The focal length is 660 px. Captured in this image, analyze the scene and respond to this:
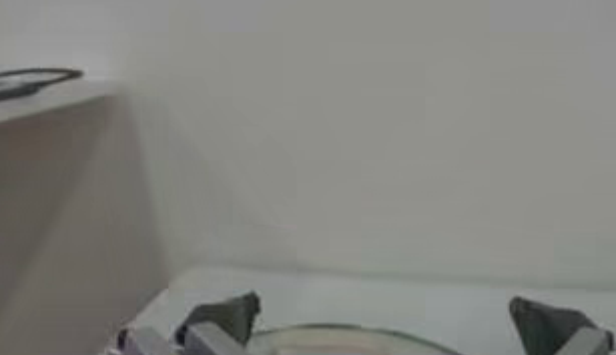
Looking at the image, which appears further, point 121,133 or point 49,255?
point 49,255

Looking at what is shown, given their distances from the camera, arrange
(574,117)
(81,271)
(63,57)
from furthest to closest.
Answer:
(81,271) → (63,57) → (574,117)

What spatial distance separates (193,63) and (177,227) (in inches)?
7.22

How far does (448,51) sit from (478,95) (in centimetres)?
5.4

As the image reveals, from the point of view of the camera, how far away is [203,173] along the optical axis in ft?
2.394

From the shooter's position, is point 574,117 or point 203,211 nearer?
point 574,117

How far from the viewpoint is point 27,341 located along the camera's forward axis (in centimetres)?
82.2

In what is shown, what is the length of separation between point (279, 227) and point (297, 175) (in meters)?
0.062

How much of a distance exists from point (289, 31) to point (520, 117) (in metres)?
0.252

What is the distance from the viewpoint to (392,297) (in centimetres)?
65.9

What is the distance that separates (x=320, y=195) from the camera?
0.711m

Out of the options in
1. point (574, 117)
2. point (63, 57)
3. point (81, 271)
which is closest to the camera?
point (574, 117)

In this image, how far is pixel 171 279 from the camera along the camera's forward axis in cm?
76.6

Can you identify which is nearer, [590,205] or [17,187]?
[590,205]

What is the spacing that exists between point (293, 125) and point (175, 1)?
0.178 m

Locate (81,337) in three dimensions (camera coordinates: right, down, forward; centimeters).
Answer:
(-26.4, 18.7, 80.5)

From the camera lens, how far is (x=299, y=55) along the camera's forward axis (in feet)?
2.231

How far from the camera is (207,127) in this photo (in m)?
0.716

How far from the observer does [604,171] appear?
650 millimetres

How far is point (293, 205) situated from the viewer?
0.719 metres

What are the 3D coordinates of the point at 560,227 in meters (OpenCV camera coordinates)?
(0.264, 0.052, 0.671)

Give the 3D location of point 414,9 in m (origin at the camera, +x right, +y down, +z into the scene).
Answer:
(0.107, -0.169, 0.648)

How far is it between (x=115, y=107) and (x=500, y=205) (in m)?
0.425
